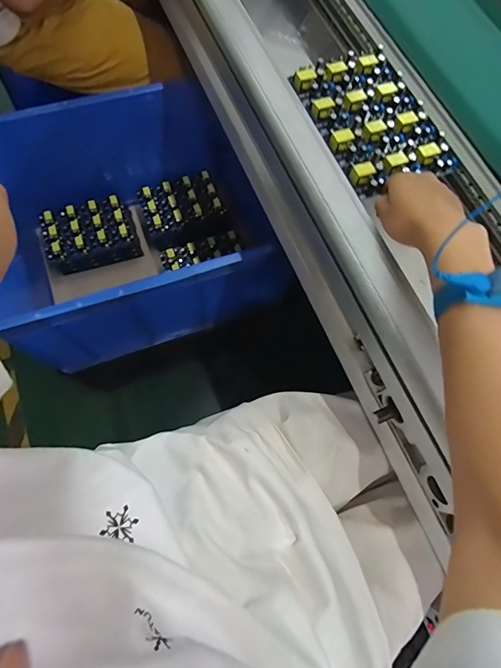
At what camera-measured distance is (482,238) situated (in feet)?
0.98

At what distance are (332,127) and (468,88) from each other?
2.982 feet

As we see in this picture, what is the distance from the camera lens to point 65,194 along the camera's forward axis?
2.753ft

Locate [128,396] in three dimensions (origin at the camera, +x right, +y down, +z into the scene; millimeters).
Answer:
(-356, 183, 1094)

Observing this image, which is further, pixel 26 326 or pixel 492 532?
pixel 26 326

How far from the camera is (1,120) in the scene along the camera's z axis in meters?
0.66

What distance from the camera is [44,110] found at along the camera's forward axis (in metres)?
0.69

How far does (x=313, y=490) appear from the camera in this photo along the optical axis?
16.74 inches

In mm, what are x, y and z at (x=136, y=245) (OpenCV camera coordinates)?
(-272, -210, 889)

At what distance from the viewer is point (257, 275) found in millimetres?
756

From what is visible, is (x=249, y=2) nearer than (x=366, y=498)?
No

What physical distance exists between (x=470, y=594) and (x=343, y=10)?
0.67 m

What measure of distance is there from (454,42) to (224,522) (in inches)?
49.10

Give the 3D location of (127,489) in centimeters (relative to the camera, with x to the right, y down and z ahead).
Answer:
(-10.8, 13.8, 33.0)

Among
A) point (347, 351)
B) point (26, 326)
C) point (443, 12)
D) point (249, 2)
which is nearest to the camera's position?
point (347, 351)

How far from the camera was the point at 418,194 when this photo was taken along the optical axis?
33.4 centimetres

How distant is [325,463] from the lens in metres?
0.44

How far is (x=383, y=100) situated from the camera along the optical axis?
1.436 feet

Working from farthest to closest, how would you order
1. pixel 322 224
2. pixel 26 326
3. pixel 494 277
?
pixel 26 326 > pixel 322 224 > pixel 494 277

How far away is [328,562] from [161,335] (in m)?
0.54

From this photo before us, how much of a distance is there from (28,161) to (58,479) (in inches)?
27.89

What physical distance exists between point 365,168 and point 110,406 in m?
0.95

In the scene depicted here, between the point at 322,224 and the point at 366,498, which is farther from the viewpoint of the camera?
the point at 366,498
